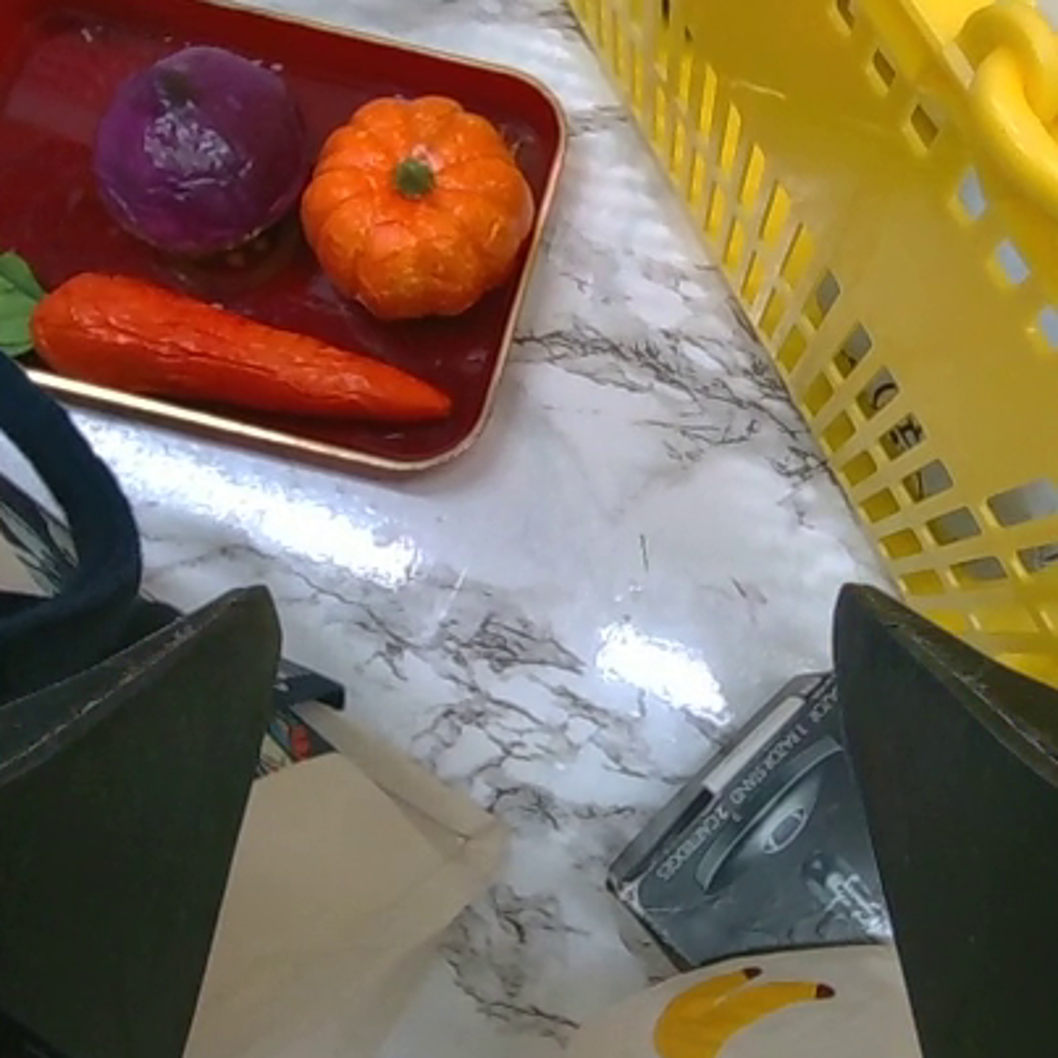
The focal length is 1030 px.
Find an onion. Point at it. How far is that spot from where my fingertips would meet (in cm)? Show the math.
Where the fingertips would meet: pixel (550, 614), depth ≈ 14.9 cm
Onion: pixel (198, 143), depth ≈ 34.9 cm
Forward = object depth - fingertip depth = 34.9 - 14.9 = 20.0 cm
Right of the fingertips ≈ -12.8 cm
Down from the fingertips ≈ -13.4 cm
Straight-line distance = sqrt(forward^2 + right^2 + down^2) = sqrt(20.0^2 + (-12.8)^2 + (-13.4)^2) = 27.3 cm
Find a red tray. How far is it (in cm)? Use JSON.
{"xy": [11, 80], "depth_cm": 41.3}
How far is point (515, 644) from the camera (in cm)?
36.9
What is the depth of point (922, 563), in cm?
32.8
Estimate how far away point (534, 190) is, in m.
0.405
